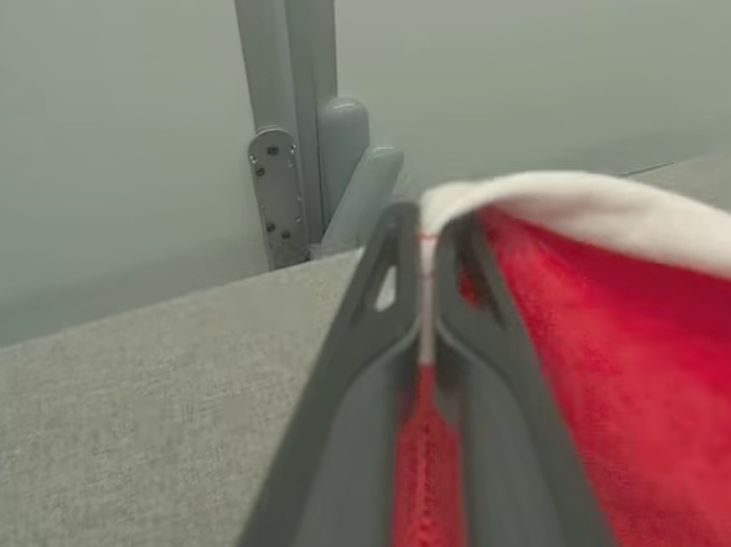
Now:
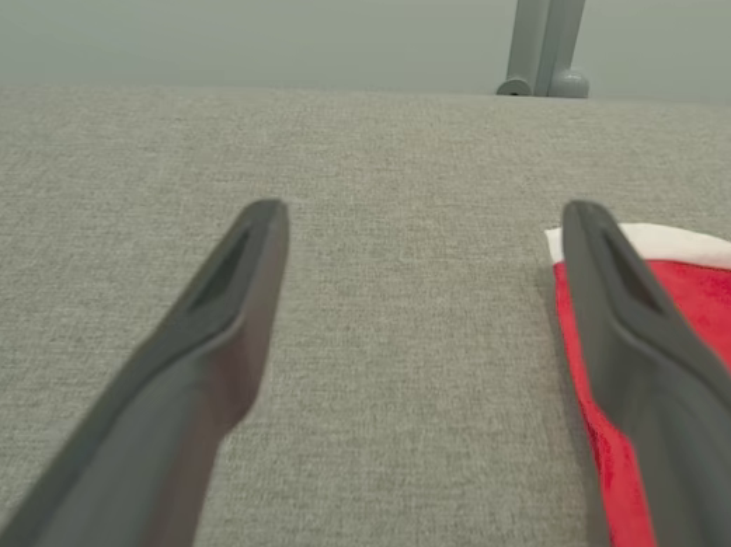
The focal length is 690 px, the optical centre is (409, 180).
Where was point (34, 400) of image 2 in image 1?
out of view
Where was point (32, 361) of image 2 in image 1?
out of view
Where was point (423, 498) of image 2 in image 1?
out of view
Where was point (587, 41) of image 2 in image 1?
[346, 56]
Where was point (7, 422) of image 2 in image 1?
out of view
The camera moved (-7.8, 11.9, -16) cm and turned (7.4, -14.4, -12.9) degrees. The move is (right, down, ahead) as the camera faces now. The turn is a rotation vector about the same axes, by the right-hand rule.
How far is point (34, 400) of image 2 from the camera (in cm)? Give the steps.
Match in image 1: out of view, so can't triangulate
Depth ~ 19.0 cm
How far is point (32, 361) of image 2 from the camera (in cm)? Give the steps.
Match in image 1: out of view, so can't triangulate
Depth ~ 20.1 cm
